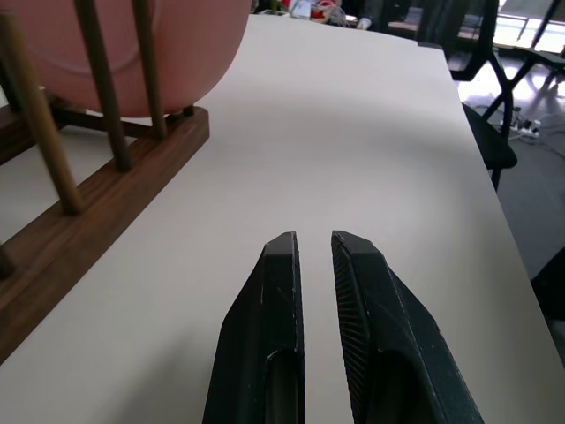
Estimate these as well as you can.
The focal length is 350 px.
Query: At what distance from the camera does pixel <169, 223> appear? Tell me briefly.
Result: Roughly 0.187 m.
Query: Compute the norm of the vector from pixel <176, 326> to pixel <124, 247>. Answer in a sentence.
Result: That's roughly 0.055 m.
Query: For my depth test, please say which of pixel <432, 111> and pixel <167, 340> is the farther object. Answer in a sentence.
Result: Pixel <432, 111> lies farther out.
